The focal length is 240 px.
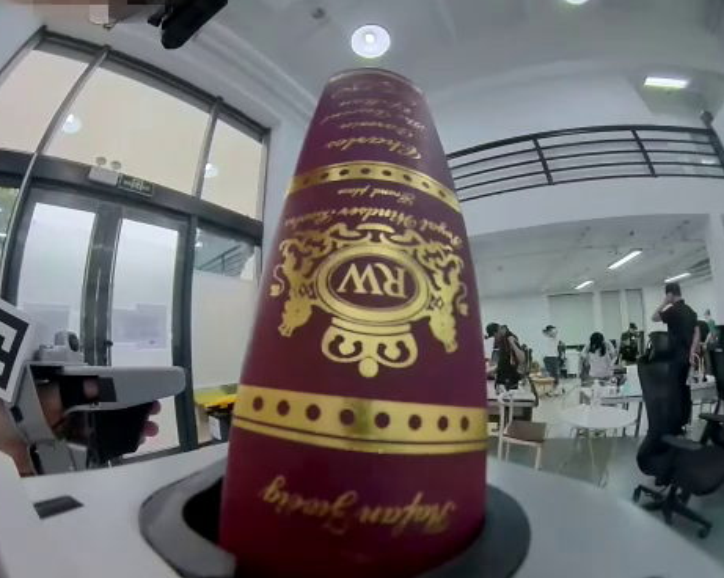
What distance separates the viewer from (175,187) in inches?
82.77

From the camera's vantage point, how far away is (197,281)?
2189 millimetres

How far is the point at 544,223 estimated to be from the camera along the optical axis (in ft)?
8.04

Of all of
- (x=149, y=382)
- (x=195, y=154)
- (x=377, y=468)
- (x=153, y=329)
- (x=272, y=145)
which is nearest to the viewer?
(x=377, y=468)

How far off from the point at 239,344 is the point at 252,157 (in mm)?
2730

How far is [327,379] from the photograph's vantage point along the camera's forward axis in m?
0.06

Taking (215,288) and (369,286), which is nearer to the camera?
(369,286)

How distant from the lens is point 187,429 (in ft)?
5.63

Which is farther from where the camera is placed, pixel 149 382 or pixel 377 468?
pixel 149 382

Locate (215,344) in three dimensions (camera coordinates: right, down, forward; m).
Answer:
(-1.604, 0.585, 2.257)

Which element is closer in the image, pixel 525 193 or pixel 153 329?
pixel 153 329

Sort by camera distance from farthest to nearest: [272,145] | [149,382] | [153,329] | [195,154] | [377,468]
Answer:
1. [272,145]
2. [195,154]
3. [153,329]
4. [149,382]
5. [377,468]

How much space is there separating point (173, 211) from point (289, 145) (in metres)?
2.03

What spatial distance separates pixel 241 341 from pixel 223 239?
4.124 ft

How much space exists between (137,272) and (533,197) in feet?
14.11

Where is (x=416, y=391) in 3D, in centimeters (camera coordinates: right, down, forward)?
(1.5, 2.7, 6.0)

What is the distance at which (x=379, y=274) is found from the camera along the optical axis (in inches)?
2.77

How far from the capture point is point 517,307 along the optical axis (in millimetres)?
6077

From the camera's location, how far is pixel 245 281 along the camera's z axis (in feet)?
8.99

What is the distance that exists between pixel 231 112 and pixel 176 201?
1.86m

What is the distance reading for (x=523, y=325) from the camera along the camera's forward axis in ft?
19.36

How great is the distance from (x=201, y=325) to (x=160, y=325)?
1.439 ft

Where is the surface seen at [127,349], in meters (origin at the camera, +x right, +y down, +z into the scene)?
(-2.060, 0.471, 1.461)
